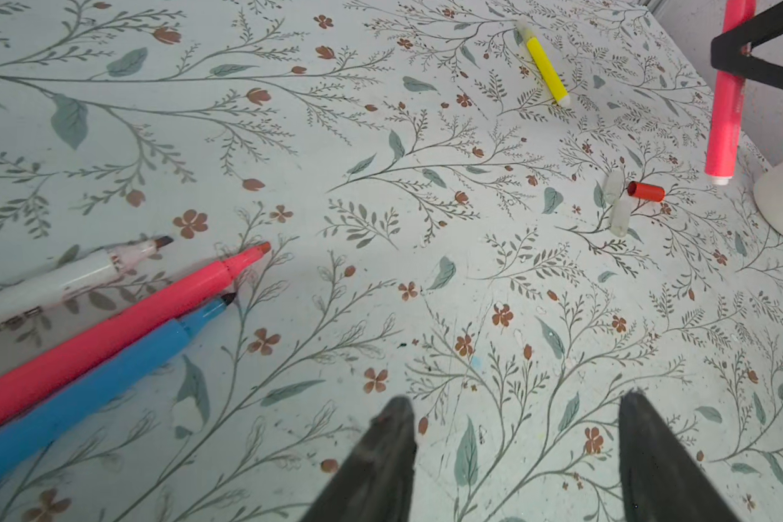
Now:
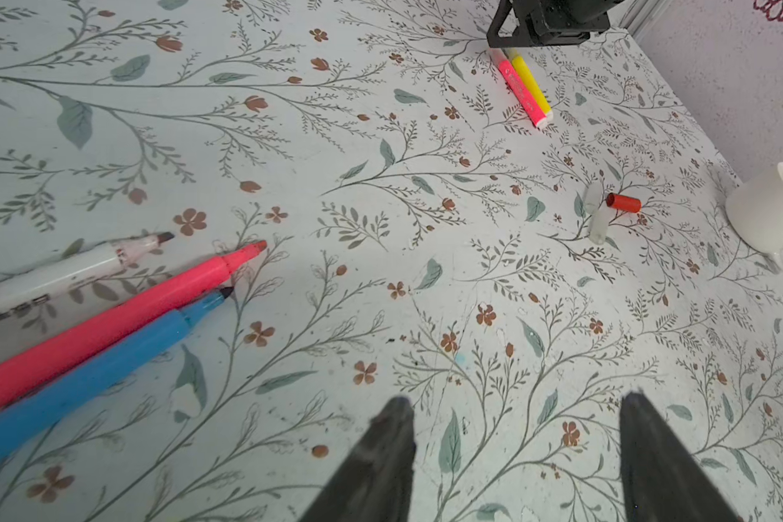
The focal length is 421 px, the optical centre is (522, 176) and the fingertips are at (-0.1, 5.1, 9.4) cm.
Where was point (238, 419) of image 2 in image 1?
[243, 433]
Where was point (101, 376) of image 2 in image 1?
[98, 391]
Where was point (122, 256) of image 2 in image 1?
[117, 263]
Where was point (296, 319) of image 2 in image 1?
[303, 325]
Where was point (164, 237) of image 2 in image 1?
[162, 242]
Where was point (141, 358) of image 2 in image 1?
[140, 371]
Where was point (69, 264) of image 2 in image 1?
[63, 273]
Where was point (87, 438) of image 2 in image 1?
[84, 458]
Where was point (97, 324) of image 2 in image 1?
[93, 336]
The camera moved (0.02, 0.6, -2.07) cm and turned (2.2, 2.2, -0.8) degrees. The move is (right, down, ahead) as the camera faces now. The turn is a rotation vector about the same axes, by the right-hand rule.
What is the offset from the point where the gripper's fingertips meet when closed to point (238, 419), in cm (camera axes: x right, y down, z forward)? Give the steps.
Match in image 1: (243, 433)
Lens distortion: small
Corrected for the turn = (243, 433) rotated by (-2.2, -2.2, 0.8) degrees = (208, 459)
Shift in y = 459 - 419 = 40 px
Pixels from centre = 459 - 176 = 283 px
Depth = (focal length · move down - pixels from centre · move ahead) / shift = (421 · 0.6 - 283 · (-2.07)) / 40 = (252.6 - (-585.81)) / 40 = 838.41 / 40 = 21.0 cm
Right of the camera ≈ -14.1 cm
Down from the camera ≈ 11.4 cm
From the fingertips = (right, down, depth) - fingertips = (-14.1, 11.4, 21.0) - (-0.1, 5.1, 9.4) = (-14.0, 6.3, 11.6) cm
Would closing now pinch that exact spot? no
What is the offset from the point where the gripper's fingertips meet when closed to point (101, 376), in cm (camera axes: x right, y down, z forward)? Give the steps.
Match in image 1: (98, 391)
Lens distortion: small
Corrected for the turn = (98, 391) rotated by (-2.2, -2.2, 0.8) degrees = (51, 415)
Shift in x = 51 - 101 = -50 px
Pixels from centre = 51 - 522 = -471 px
Depth = (focal length · move right - pixels from centre · move ahead) / shift = (421 · 0.02 - (-471) · (-2.07)) / (-50) = (8.42 - 974.97) / (-50) = -966.55 / (-50) = 19.3 cm
Right of the camera ≈ -19.3 cm
Down from the camera ≈ 8.6 cm
From the fingertips = (right, down, depth) - fingertips = (-19.3, 8.6, 19.3) - (-0.1, 5.1, 9.4) = (-19.2, 3.5, 9.9) cm
Would closing now pinch that exact spot? no
